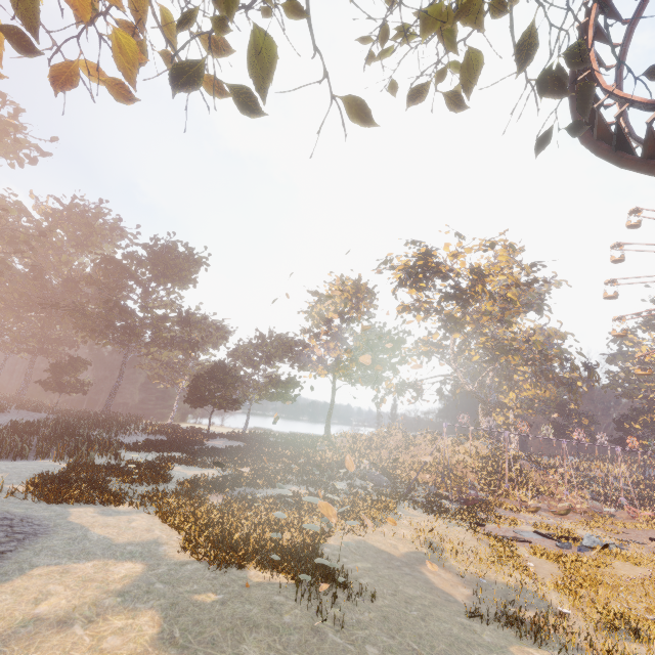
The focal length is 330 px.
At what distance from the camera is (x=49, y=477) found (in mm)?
14703

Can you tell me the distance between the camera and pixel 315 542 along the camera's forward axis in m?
11.4

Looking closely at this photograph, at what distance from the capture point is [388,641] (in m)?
7.17

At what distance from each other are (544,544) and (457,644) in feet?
50.9

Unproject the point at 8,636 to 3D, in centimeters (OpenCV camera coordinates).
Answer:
(-567, 548, 582)

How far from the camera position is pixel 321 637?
6.92 m

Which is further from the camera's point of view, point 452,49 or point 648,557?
point 648,557

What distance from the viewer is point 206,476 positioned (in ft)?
59.9

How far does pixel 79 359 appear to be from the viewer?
45.8 m

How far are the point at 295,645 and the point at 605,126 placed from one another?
50.5 feet

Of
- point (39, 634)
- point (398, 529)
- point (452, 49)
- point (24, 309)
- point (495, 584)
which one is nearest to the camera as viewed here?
point (452, 49)

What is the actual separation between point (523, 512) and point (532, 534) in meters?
6.65

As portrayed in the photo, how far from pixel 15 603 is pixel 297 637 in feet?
19.0

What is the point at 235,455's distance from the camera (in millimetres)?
26234

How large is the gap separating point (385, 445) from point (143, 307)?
34762 mm

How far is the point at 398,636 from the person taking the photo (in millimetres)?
7418

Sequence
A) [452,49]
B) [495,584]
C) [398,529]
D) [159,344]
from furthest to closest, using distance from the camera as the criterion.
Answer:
[159,344]
[398,529]
[495,584]
[452,49]

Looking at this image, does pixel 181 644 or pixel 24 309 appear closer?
pixel 181 644

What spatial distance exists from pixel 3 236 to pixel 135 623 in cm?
5074

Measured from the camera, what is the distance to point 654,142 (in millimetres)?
8430

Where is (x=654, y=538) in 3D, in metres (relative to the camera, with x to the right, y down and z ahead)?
(22.87, 14.78, 22.91)

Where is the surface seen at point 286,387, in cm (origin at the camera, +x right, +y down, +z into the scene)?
(-749, 1082, 5919)

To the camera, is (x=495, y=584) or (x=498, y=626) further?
(x=495, y=584)
